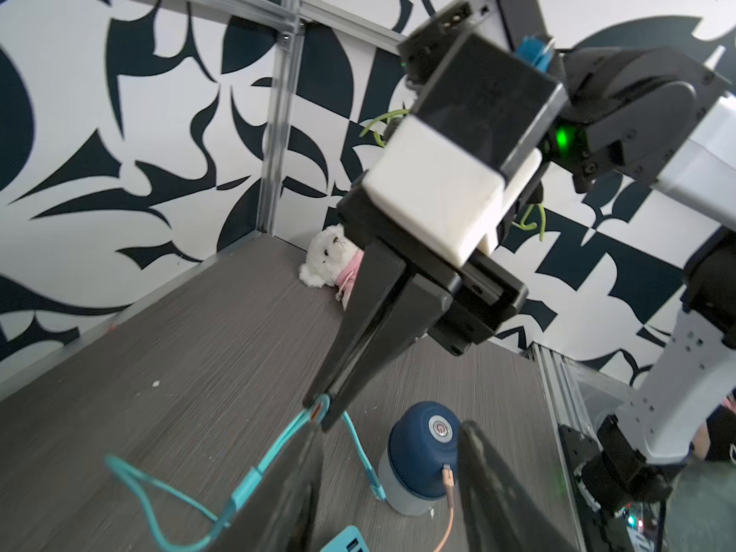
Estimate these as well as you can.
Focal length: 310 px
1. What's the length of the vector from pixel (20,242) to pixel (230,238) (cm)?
roughly 37.9 cm
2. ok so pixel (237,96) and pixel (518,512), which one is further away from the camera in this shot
pixel (237,96)
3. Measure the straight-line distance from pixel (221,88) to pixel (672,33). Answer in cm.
roughly 73.2 cm
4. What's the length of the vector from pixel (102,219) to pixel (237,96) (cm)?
roughly 30.3 cm
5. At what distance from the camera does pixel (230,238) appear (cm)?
roughly 73.2 cm
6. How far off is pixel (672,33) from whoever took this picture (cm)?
roughly 44.0 cm
